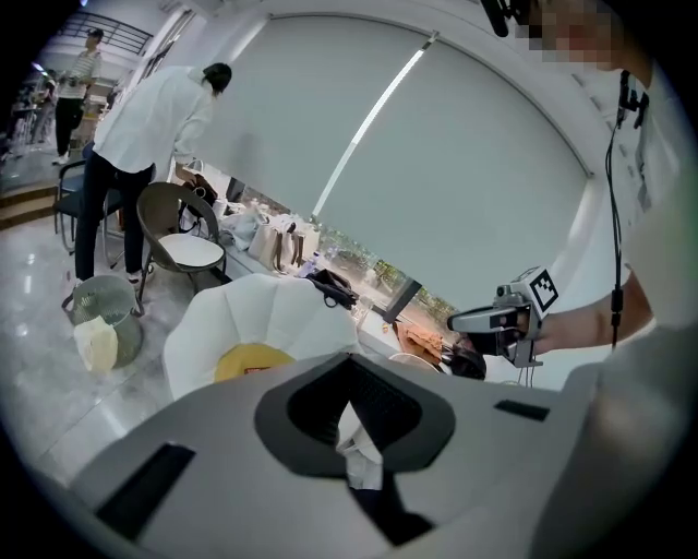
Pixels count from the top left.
farther from lens, point x=454, y=321 or the seat at x=277, y=316	seat at x=277, y=316
point x=348, y=296 observed depth (centimeters)	84.2
camera-to-point x=341, y=264 distance (centimeters)	163.0
which farther point x=433, y=229 or point x=409, y=334	point x=409, y=334
Distance (point x=225, y=263, the seat at x=277, y=316) (centimeters)	62.0
